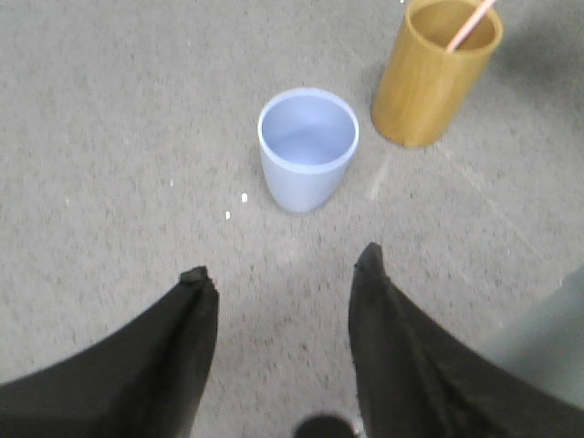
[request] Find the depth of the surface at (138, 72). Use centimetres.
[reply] I'd say 50 cm.
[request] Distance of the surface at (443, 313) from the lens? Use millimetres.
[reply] Maybe 387 mm.
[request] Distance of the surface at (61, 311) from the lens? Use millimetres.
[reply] Approximately 375 mm.
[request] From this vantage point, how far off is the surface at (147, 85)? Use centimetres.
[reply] The depth is 49 cm.
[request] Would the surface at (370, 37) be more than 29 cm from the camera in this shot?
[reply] Yep.
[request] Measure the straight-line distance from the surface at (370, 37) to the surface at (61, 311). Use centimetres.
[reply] Straight line: 44 cm.
